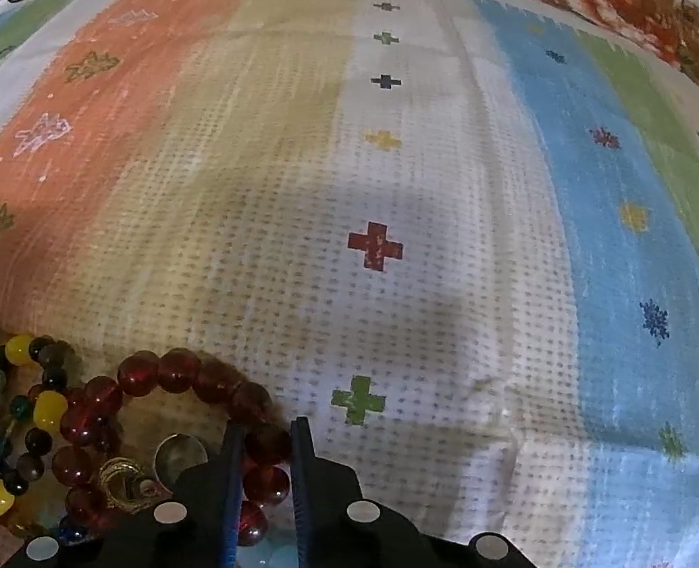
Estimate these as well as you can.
Work out how far the point at [432, 167] is from the camera's viewpoint. In mm, please. Roughly is fine. Answer: ~178 millimetres.
Of the two, the point at [493, 365] and the point at [392, 7], which one is farther back? Answer: The point at [392, 7].
Depth estimate for the point at [354, 404], please. In mm, please. Roughly is fine. Answer: ~125 millimetres.
Could you estimate how far the point at [506, 356] is from the camera? In mm, please. Roughly is fine. Answer: ~138 millimetres.
How long would a straight line from the point at [506, 356] to the point at [392, 7] be? In mm, please. Roughly is fine. Answer: ~276 millimetres.
Quick one: depth of the point at [43, 526]? In mm, please. Roughly is fine. Answer: ~94 millimetres.
Range to the point at [57, 354]? In mm, please. Roughly is fine. Answer: ~119 millimetres.
